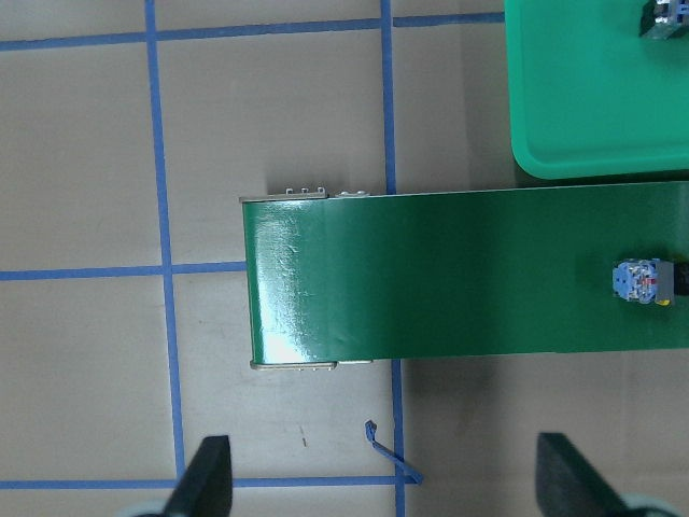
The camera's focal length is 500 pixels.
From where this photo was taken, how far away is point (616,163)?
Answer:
47.7 centimeters.
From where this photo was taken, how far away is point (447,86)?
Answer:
50.3 centimeters.
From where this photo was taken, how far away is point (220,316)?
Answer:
53.2 centimeters.
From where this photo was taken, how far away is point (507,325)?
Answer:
44.8 centimeters.
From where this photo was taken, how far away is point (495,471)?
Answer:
53.5 centimeters.
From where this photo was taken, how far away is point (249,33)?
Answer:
50.5 centimeters.
